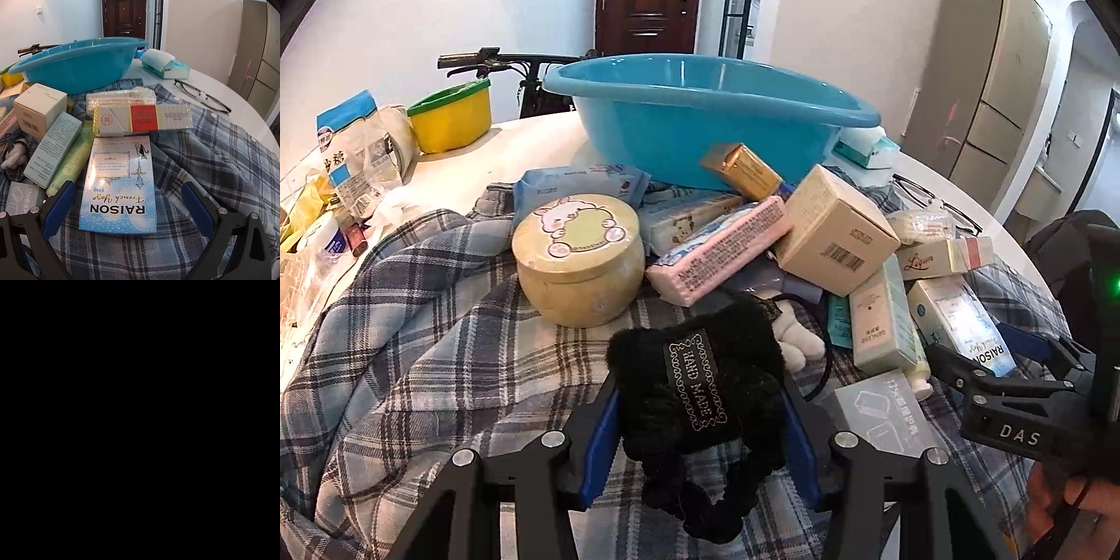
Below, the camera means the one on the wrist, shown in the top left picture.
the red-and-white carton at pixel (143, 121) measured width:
2.4 centimeters
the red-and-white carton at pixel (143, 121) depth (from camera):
10.7 centimeters
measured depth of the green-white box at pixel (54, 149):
11.4 centimeters
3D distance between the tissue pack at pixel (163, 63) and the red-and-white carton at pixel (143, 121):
25.8 centimeters
